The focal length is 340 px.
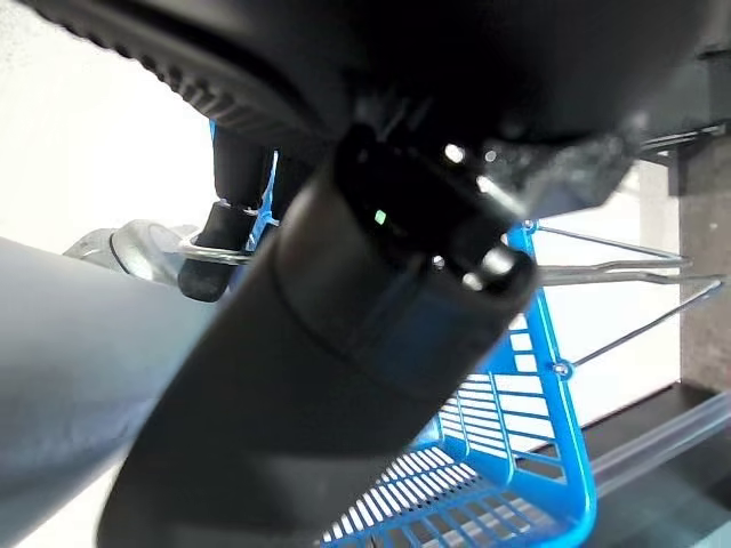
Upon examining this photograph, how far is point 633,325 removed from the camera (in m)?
0.737

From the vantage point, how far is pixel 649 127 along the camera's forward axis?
0.473 m

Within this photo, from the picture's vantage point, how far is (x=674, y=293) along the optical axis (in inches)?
30.24

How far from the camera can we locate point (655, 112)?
18.62 inches

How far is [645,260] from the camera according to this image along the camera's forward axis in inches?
28.37

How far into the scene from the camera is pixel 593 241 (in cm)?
66.6

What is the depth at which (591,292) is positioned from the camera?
2.251ft

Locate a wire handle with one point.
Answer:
[229, 257]
